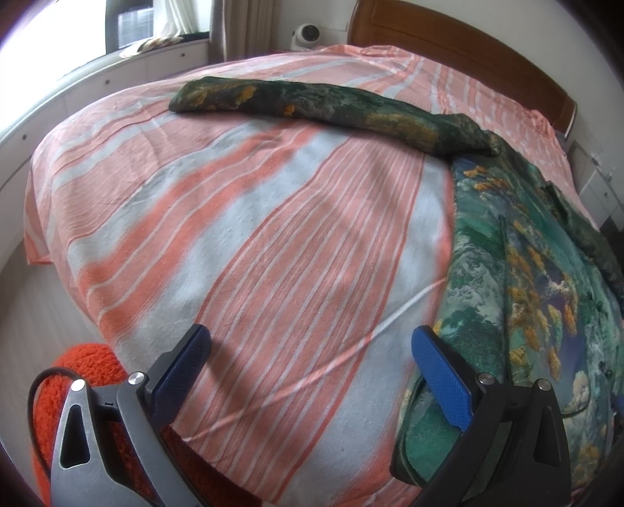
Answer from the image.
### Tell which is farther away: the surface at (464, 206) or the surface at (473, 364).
The surface at (464, 206)

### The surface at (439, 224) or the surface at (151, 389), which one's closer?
The surface at (151, 389)

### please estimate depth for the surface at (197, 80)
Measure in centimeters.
Approximately 22.7 cm

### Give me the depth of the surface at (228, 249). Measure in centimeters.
Approximately 12.1 cm

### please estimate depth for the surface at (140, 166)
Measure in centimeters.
Approximately 14.7 cm

